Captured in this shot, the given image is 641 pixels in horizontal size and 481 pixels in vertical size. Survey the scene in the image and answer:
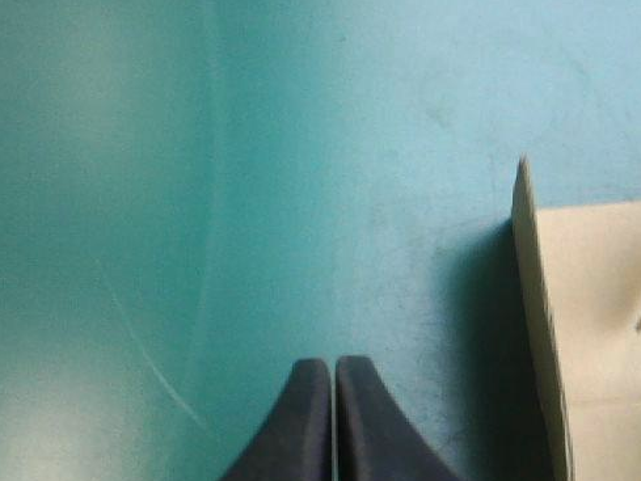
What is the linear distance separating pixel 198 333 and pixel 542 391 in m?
0.17

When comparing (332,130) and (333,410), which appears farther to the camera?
(332,130)

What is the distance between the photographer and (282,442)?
8.7cm

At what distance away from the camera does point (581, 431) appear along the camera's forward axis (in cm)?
31.9

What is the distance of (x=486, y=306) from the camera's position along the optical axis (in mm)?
334

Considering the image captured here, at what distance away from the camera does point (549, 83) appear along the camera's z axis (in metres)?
0.36

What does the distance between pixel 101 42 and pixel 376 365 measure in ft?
0.78

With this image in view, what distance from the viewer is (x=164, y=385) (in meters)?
0.33

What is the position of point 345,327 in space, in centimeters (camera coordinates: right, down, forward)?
(1.3, 4.4, 33.2)

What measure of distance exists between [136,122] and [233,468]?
0.31 m

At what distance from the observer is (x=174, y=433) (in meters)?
0.32

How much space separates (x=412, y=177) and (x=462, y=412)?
0.12m

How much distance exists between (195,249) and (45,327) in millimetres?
84

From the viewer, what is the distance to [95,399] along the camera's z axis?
32.4 cm

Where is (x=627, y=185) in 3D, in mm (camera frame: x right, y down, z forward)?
(165, -30, 349)

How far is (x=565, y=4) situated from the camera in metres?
0.38

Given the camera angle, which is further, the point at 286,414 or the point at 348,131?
the point at 348,131

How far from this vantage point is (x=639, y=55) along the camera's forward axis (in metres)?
0.37

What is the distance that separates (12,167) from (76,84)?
5.7 centimetres

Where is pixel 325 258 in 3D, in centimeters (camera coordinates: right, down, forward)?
(0.3, 1.0, 34.0)

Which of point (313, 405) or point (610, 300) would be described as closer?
point (313, 405)
